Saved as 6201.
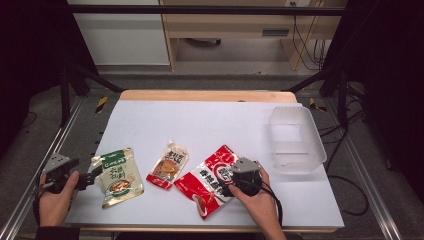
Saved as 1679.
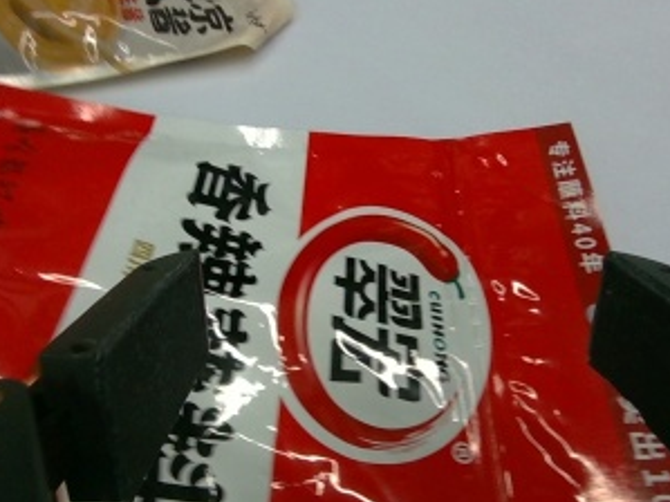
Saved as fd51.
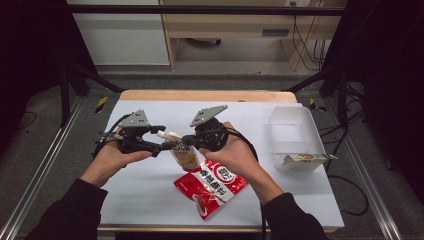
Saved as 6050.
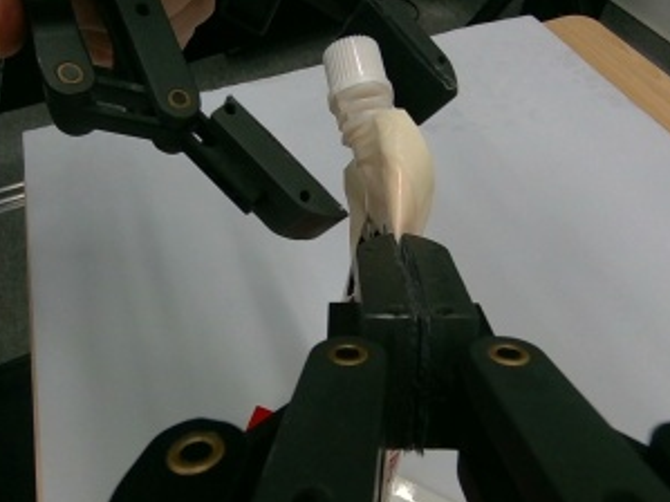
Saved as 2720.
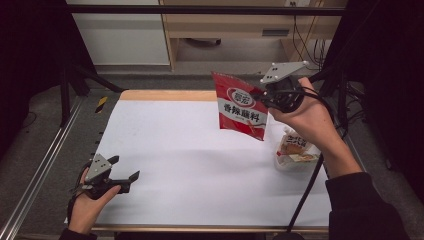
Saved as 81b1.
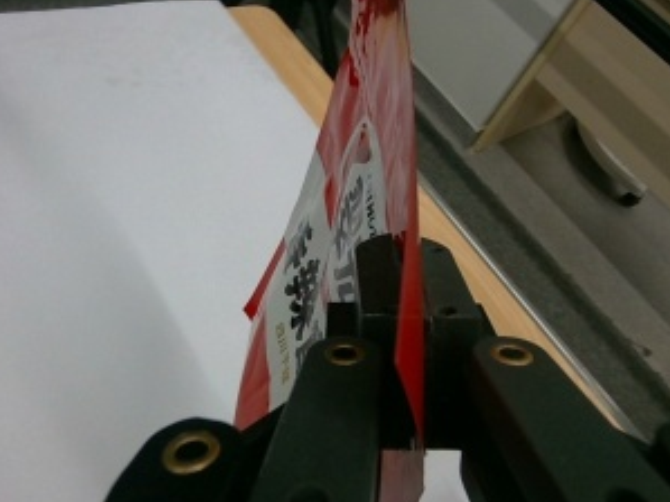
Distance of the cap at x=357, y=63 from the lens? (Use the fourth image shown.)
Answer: 4.5 inches.
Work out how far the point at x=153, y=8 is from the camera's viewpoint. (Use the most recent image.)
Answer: 23.1 inches.
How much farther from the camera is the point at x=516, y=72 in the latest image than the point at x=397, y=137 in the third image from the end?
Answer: 51.0 inches.
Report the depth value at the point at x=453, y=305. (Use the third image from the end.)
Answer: 3.0 inches.
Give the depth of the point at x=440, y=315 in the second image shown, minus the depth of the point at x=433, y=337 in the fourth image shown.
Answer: 2.9 inches.
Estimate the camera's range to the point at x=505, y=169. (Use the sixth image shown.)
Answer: 63.9 inches.
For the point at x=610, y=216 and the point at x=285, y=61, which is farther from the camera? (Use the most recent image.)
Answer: The point at x=610, y=216.
